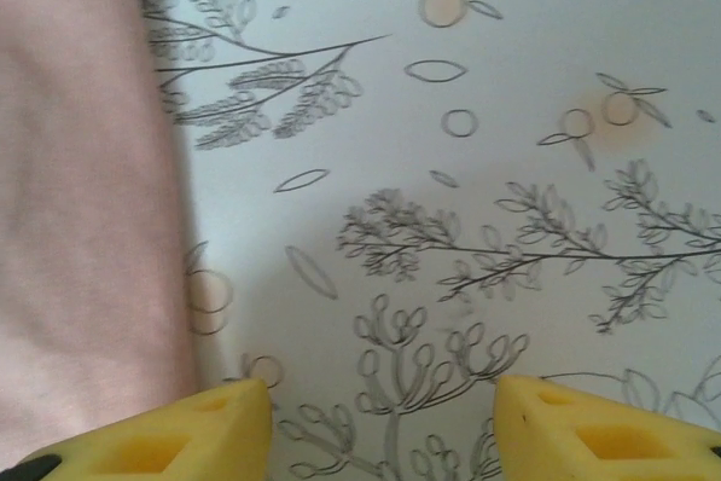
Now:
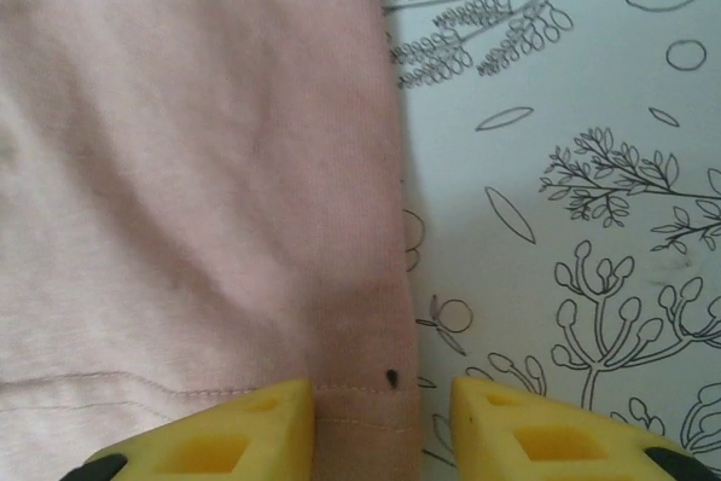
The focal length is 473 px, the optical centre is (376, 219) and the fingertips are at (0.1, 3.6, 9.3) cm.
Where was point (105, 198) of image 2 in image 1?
out of view
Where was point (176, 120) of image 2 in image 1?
out of view
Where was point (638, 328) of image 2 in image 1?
[432, 371]
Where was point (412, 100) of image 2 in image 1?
[211, 162]
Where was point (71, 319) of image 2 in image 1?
out of view
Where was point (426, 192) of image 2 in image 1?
[231, 254]
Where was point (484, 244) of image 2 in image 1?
[290, 302]
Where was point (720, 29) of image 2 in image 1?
[487, 101]
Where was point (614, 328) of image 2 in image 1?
[410, 373]
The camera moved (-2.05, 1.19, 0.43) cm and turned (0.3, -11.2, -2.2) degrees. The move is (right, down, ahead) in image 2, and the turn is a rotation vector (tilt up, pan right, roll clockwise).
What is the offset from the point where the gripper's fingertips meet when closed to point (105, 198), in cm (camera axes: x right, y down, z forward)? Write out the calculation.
Same point in image 1: out of view, so can't triangulate
Depth by eye ≈ 10.7 cm
Right of the camera = (x − centre x) × depth ÷ focal length = (105 − 376) × 10.7 ÷ 473 = -6.1 cm
Down from the camera = (y − centre y) × depth ÷ focal length = (198 − 219) × 10.7 ÷ 473 = -0.5 cm
From the fingertips = (right, down, depth) − fingertips = (-6.1, -0.5, 10.7) − (0.1, 3.6, 9.3) = (-6.2, -4.1, 1.4) cm
Between the fingers? no
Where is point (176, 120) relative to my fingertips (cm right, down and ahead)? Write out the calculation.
Same point in image 1: out of view, so can't triangulate
Depth by eye ≈ 10.3 cm
Right of the camera = (x − centre x) × depth ÷ focal length = (176 − 376) × 10.3 ÷ 473 = -4.4 cm
Down from the camera = (y − centre y) × depth ÷ focal length = (120 − 219) × 10.3 ÷ 473 = -2.2 cm
From the fingertips = (right, down, depth) − fingertips = (-4.4, -2.2, 10.3) − (0.1, 3.6, 9.3) = (-4.5, -5.8, 1.0) cm
Between the fingers? no
